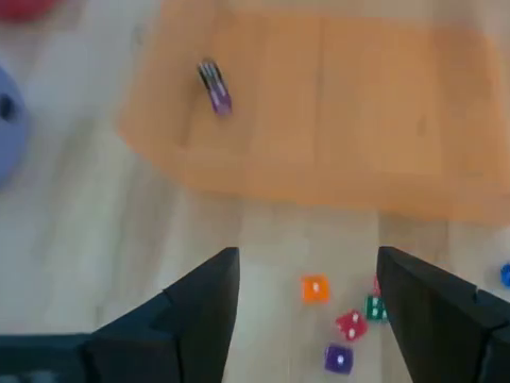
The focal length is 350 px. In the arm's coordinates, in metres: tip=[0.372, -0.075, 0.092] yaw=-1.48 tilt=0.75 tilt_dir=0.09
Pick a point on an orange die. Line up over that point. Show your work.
Orange die: at (316, 282)
Going straight down, the gripper lands at: (300, 295)
Error right in the image ≈ 0.009 m
Error up in the image ≈ 0.006 m
Image right, in the arm's axes = (cos(yaw), sin(yaw)) = (cos(-1.48), sin(-1.48)) = (0.091, -0.996)
Image up, in the arm's axes = (-sin(yaw), cos(yaw)) = (0.996, 0.091)
Move = error right * image right + error up * image up = 0.009 * (0.091, -0.996) + 0.006 * (0.996, 0.091) = (0.007, -0.008) m
Target = tip + move = (0.372, -0.075) + (0.007, -0.008) = (0.379, -0.083) m
Length of the move = sqrt(0.007^2 + (-0.008)^2) = 0.011 m
Already lined up (within 0.02 m)? 0.011 < 0.02, so yes
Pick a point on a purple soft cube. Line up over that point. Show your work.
Purple soft cube: at (339, 357)
Going straight down, the gripper lands at: (300, 295)
Error right in the image ≈ 0.019 m
Error up in the image ≈ -0.033 m
Image right, in the arm's axes = (cos(yaw), sin(yaw)) = (cos(-1.48), sin(-1.48)) = (0.091, -0.996)
Image up, in the arm's axes = (-sin(yaw), cos(yaw)) = (0.996, 0.091)
Move = error right * image right + error up * image up = 0.019 * (0.091, -0.996) + (-0.033) * (0.996, 0.091) = (-0.031, -0.022) m
Target = tip + move = (0.372, -0.075) + (-0.031, -0.022) = (0.341, -0.097) m
Length of the move = sqrt((-0.031)^2 + (-0.022)^2) = 0.038 m
Already lined up (within 0.02 m)? 0.038 >= 0.02, so no
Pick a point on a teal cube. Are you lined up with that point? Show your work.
Teal cube: at (375, 317)
Going straight down, the gripper lands at: (300, 295)
Error right in the image ≈ 0.043 m
Error up in the image ≈ -0.013 m
Image right, in the arm's axes = (cos(yaw), sin(yaw)) = (cos(-1.48), sin(-1.48)) = (0.091, -0.996)
Image up, in the arm's axes = (-sin(yaw), cos(yaw)) = (0.996, 0.091)
Move = error right * image right + error up * image up = 0.043 * (0.091, -0.996) + (-0.013) * (0.996, 0.091) = (-0.009, -0.044) m
Target = tip + move = (0.372, -0.075) + (-0.009, -0.044) = (0.363, -0.119) m
Length of the move = sqrt((-0.009)^2 + (-0.044)^2) = 0.045 m
Lined up (within 0.02 m)? 0.045 >= 0.02, so no
